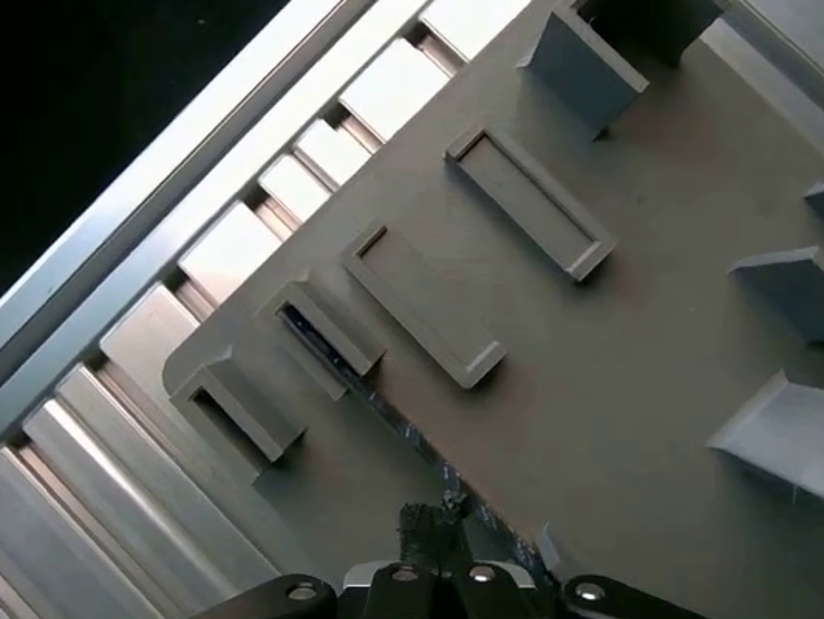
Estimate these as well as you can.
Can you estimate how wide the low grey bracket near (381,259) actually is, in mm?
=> ~18 mm.
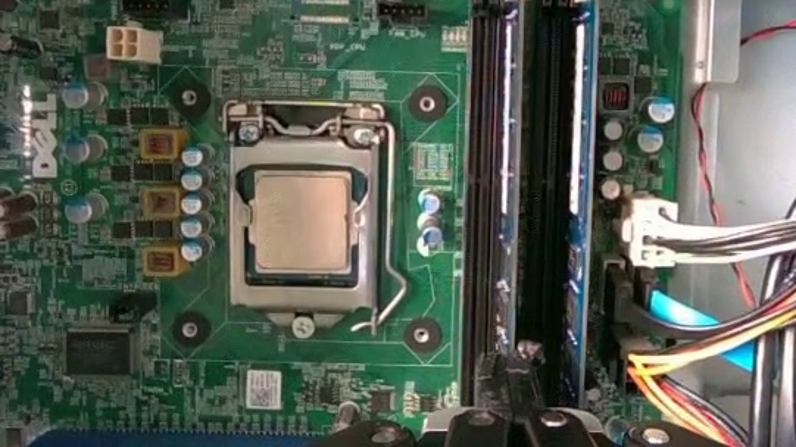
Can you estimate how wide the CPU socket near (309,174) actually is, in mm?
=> ~50 mm.
